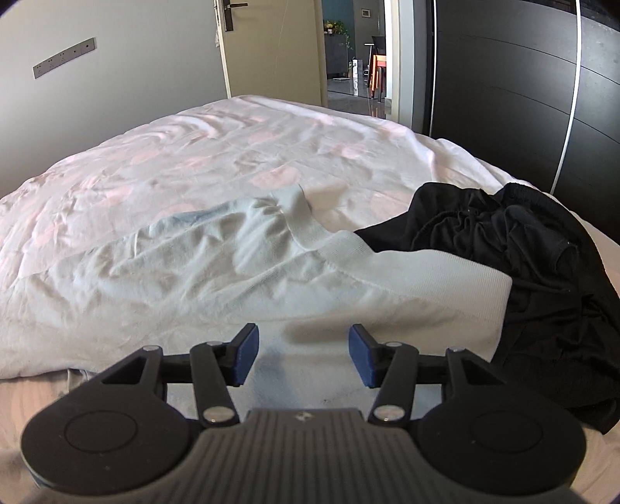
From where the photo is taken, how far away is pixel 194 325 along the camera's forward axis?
0.709 ft

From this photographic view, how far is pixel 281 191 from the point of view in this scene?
0.350 metres

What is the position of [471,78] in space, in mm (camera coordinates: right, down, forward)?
(802, -885, 1030)

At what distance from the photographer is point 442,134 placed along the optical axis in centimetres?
136.0

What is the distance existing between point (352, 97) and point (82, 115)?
302.2 centimetres

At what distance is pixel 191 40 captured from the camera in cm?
126.2

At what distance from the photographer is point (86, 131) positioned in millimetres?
1236

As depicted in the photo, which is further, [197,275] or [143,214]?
[143,214]

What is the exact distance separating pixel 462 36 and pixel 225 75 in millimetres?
1345

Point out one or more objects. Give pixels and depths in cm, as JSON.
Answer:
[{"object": "crumpled black garment", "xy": [523, 271], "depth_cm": 15.9}, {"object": "white sweatshirt", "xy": [233, 271], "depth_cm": 26.3}, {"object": "dark wardrobe", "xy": [504, 97], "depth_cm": 93.5}]

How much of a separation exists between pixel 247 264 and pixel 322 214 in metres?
0.109

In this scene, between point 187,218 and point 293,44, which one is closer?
point 187,218

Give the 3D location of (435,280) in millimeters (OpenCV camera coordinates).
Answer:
(80, 12, 168)

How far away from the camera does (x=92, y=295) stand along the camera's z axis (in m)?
0.250

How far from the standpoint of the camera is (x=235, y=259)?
0.275 m

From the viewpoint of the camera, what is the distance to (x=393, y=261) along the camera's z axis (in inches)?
7.67

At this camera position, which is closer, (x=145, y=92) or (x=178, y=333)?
(x=178, y=333)

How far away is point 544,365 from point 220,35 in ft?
6.229
